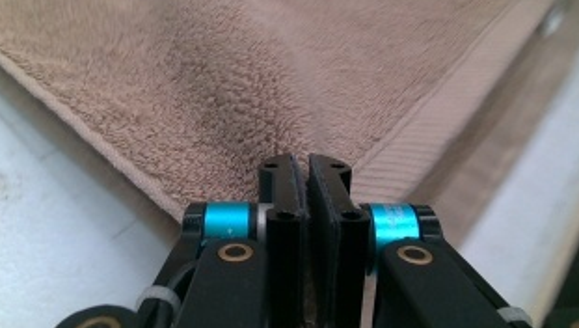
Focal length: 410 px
Is the surface at 408,280 more distant from the camera than 20 centimetres?
1) No
2) Yes
1
How far back from the lens is the surface at 404,241?
1) 8 centimetres
2) 14 centimetres
3) 4 centimetres
1
Work out how far the surface at 129,68 is from the camera's viewpoint.
1) 9 centimetres
2) 4 centimetres
3) 35 centimetres
4) 17 centimetres
4
Answer this for the image: the surface at 21,191 closer to the camera than the surface at 114,8?
1) No
2) Yes
2
Distance of the surface at 574,32 from camera < 50 centimetres?
1) No
2) Yes
2
Taking depth into account, what's the distance between the surface at 114,8 and the surface at 129,68?
1) 3 centimetres
2) 4 centimetres
2
